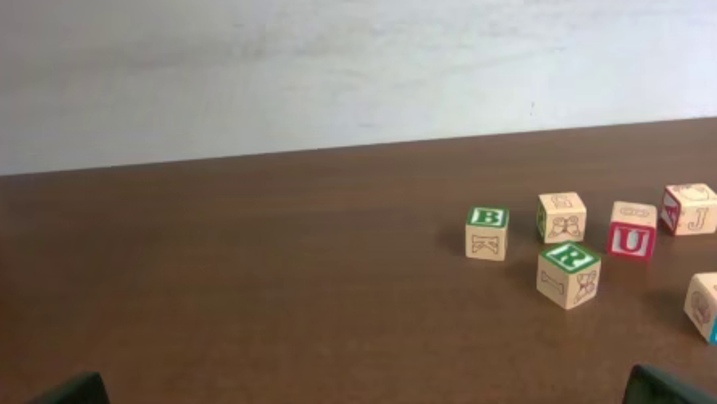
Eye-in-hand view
the point at (408, 226) depth: 46.2 cm.
the point at (5, 126) depth: 64.7 cm.
the point at (76, 50) / the point at (408, 226) distance: 43.0 cm.
which farther the point at (76, 50) vs the point at (527, 240): The point at (76, 50).
